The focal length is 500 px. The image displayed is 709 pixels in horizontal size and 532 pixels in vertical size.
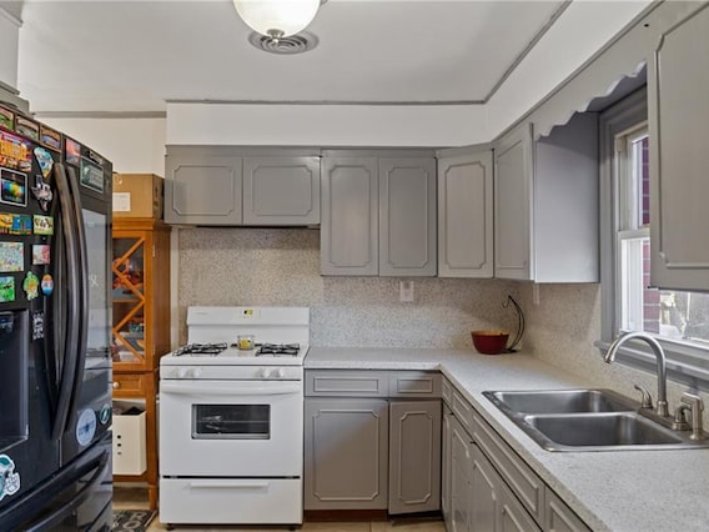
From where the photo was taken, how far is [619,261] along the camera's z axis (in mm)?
2197

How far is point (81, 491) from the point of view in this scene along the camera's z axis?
1.51 meters

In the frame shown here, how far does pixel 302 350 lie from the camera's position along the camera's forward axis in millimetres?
3049

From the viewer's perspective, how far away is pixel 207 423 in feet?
9.03

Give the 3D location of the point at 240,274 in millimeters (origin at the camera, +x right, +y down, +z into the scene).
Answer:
(-761, 54, 3334)

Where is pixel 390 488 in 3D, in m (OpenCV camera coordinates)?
(0.20, 1.24, 2.79)

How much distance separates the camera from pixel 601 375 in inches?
86.0

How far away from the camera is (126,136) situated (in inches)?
132

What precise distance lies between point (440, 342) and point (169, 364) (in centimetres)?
169

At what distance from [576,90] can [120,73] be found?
221 centimetres

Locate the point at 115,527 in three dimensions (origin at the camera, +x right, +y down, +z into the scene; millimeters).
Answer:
(-1315, 1438, 2751)

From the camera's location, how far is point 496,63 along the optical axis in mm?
2486

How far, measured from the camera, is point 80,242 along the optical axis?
1.43 m

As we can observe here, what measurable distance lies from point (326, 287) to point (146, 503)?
1713 mm

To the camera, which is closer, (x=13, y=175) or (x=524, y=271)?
(x=13, y=175)

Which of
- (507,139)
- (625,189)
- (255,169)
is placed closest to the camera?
(625,189)

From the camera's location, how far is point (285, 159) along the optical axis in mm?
3051

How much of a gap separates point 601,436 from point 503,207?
1.22 meters

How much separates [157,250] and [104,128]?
39.0 inches

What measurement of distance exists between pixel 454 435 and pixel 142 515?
6.15 feet

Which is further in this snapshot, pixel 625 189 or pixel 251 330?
pixel 251 330

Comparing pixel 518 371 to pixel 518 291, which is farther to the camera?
pixel 518 291

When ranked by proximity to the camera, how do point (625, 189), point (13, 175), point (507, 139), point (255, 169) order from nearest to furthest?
point (13, 175), point (625, 189), point (507, 139), point (255, 169)
